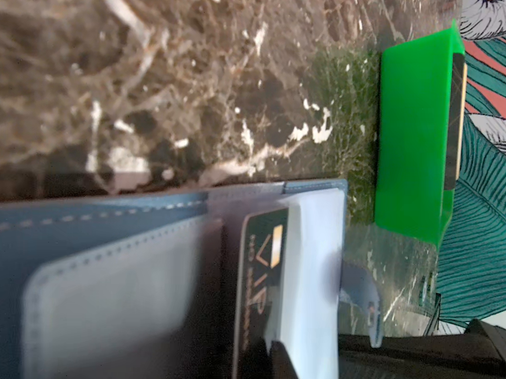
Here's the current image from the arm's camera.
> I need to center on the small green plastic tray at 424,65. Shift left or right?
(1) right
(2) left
(1)
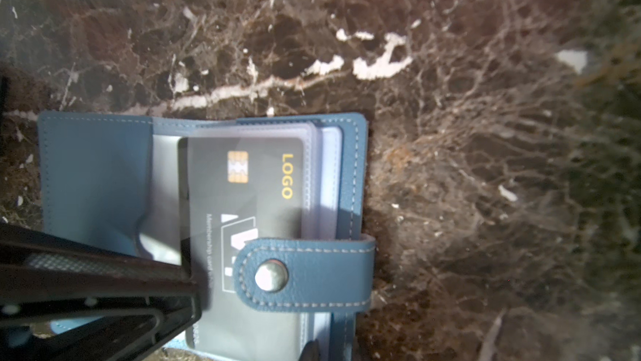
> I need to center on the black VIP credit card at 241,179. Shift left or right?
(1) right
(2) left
(2)
